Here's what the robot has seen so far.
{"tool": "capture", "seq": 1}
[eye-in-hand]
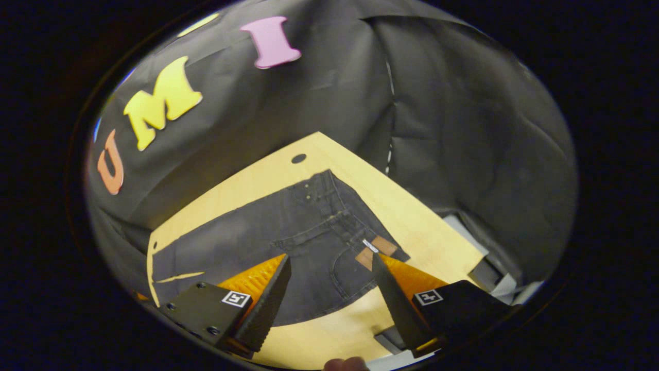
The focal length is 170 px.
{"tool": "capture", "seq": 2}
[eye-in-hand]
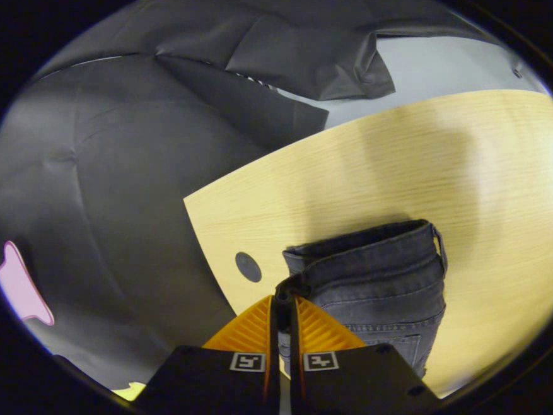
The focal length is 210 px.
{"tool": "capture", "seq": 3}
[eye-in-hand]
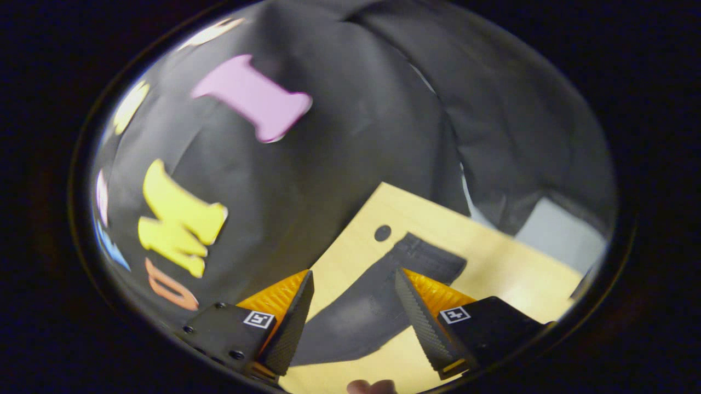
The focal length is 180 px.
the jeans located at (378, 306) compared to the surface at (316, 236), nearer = The jeans located at (378, 306).
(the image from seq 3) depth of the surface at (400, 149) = 22.4 in.
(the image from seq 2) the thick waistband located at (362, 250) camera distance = 5.5 in.
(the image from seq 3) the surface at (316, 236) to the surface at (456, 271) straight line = 17.0 in.
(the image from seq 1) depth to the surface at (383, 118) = 28.5 in.
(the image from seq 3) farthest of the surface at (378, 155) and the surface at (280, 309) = The surface at (378, 155).
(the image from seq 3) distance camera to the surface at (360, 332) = 11.8 in.
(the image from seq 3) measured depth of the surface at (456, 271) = 10.6 in.
